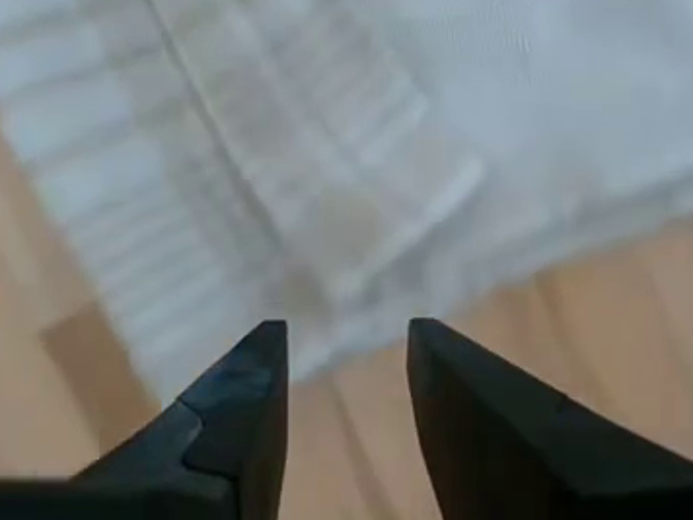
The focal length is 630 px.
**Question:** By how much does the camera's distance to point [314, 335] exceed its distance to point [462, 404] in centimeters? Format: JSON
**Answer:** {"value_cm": 15.5}

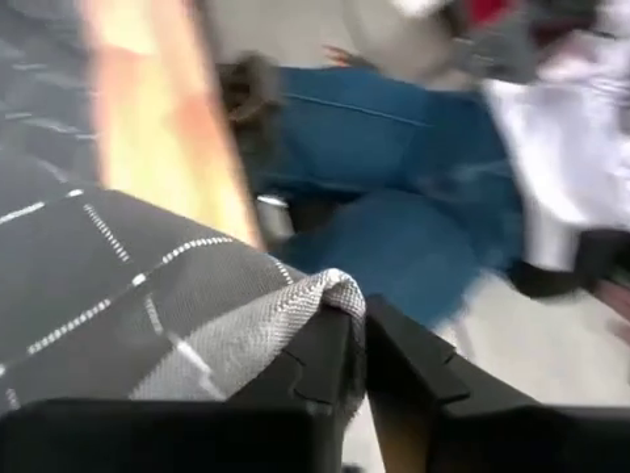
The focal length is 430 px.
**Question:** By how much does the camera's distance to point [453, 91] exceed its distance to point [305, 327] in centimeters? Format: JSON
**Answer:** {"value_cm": 67.0}

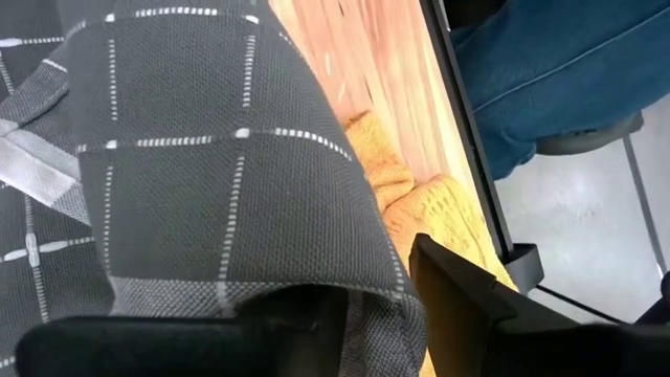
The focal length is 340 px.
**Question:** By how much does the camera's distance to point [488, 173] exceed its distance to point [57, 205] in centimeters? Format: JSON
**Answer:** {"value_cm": 11.0}

